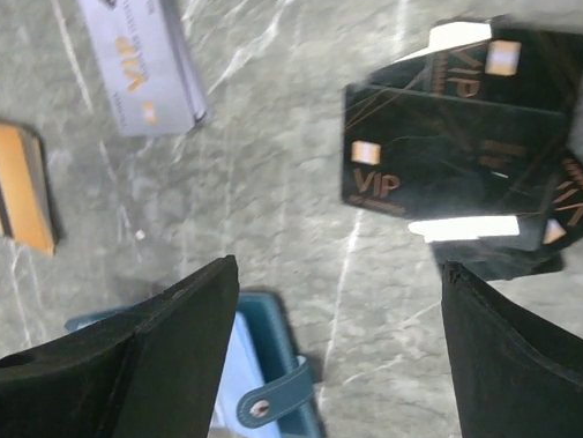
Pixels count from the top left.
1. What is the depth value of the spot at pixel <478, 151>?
Roughly 18.1 centimetres
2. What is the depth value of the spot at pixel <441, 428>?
Roughly 25.4 centimetres
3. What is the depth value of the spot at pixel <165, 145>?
Roughly 28.5 centimetres
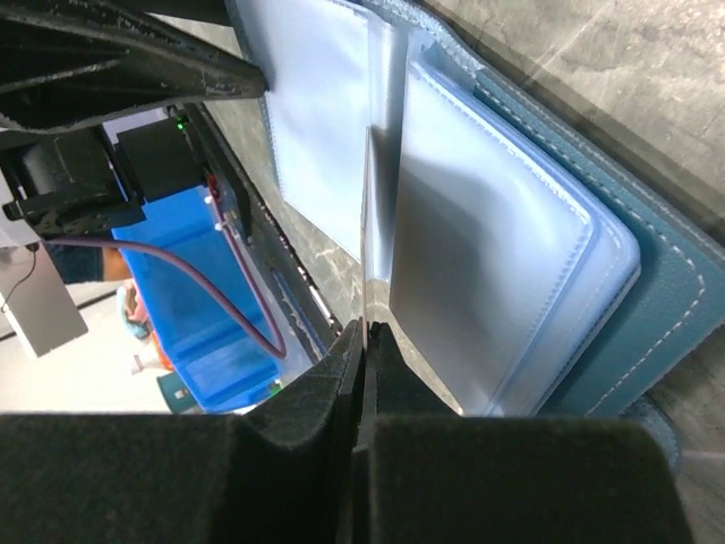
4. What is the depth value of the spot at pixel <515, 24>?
Roughly 8.7 centimetres
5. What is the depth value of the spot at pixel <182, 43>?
Roughly 14.5 centimetres
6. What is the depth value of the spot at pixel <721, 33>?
Roughly 5.9 centimetres
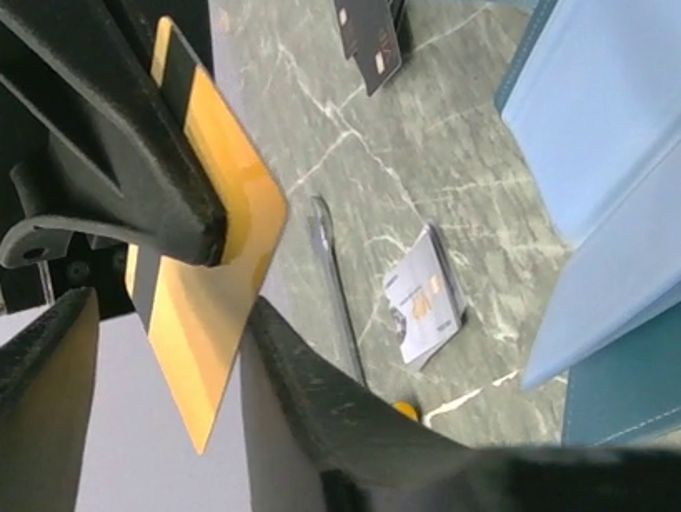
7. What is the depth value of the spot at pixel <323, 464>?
Roughly 6.7 centimetres
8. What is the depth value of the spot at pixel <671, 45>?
Roughly 21.8 centimetres
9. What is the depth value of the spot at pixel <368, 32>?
Roughly 42.4 centimetres
